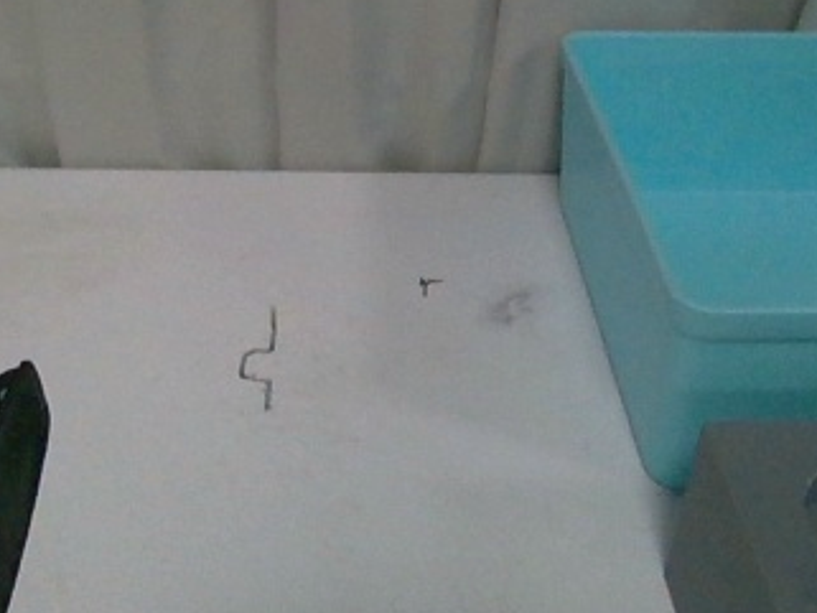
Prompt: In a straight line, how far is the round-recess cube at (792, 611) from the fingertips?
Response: 0.233 m

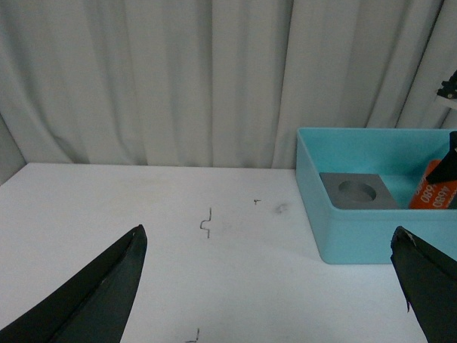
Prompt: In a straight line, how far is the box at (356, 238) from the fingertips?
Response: 0.323 m

